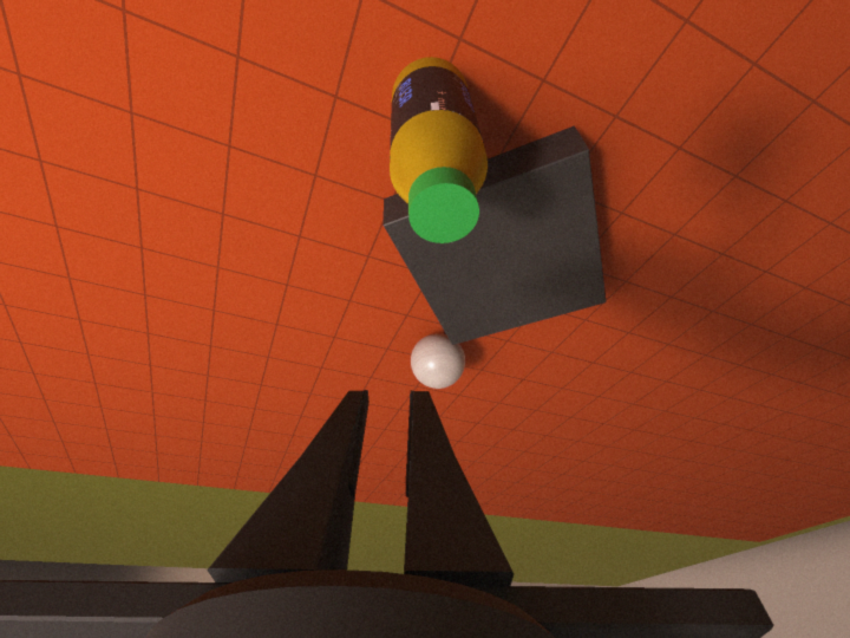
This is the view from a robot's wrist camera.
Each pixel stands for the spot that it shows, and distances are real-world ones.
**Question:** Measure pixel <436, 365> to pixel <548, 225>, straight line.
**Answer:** Approx. 16.3 cm

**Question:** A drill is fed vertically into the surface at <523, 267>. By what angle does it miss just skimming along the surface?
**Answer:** Approx. 90°

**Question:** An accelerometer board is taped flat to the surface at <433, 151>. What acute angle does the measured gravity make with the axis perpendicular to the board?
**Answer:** Approx. 66°

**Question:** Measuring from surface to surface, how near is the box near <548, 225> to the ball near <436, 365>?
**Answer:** Approx. 0.7 cm

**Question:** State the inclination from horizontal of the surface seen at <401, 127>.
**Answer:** Approx. 90°

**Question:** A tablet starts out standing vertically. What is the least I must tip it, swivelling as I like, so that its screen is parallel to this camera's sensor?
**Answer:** Approx. 42°

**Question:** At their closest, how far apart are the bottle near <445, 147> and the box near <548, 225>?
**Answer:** Approx. 2.7 cm

